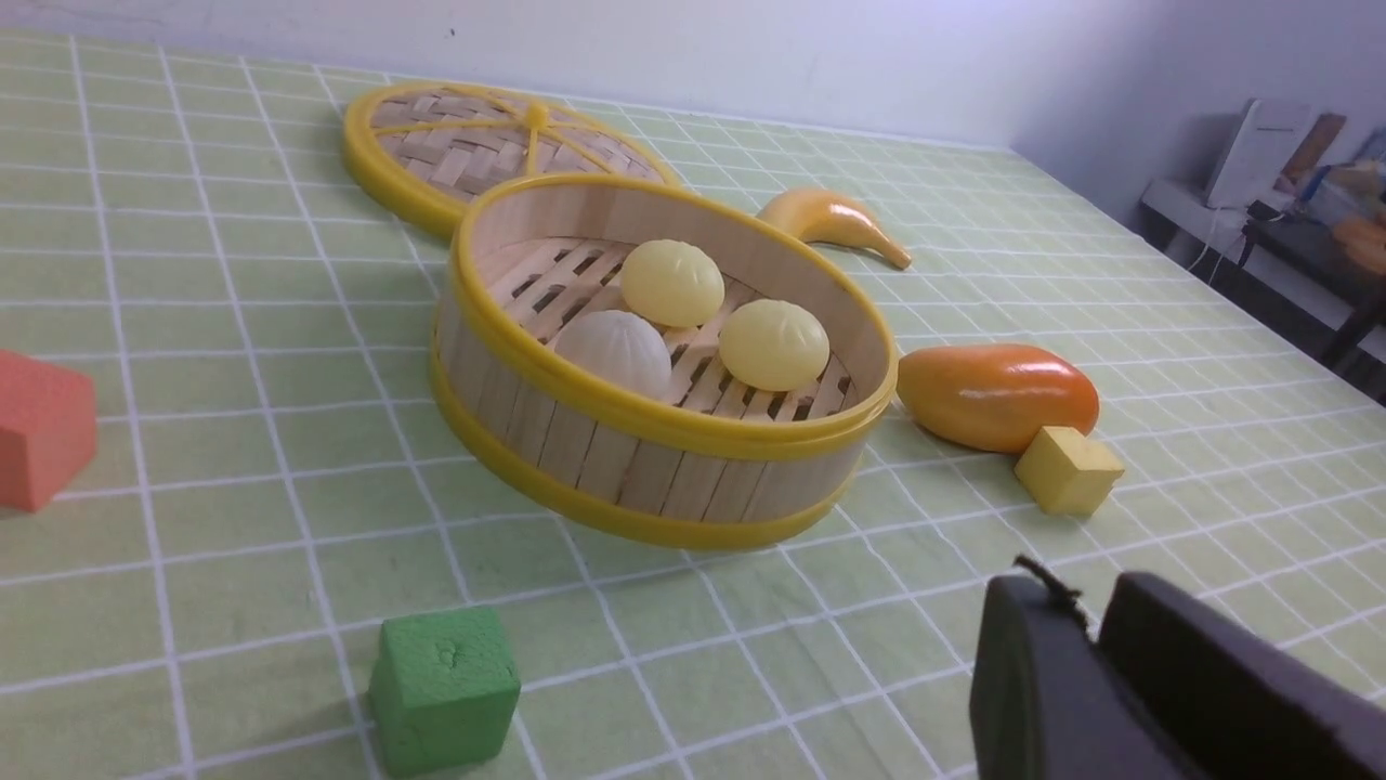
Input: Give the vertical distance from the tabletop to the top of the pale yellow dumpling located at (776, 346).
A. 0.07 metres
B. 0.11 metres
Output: A.
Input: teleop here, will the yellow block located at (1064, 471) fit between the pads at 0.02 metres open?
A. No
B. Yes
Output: A.
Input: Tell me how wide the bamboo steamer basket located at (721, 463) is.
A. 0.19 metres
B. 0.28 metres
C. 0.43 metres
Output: A.
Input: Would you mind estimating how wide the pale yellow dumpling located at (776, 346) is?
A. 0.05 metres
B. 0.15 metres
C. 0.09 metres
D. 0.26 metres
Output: A.
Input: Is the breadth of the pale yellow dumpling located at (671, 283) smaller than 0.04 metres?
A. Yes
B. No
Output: B.
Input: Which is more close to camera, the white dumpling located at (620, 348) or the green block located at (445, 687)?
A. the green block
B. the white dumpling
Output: A.
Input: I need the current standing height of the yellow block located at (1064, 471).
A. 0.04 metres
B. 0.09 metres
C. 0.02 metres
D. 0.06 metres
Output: A.
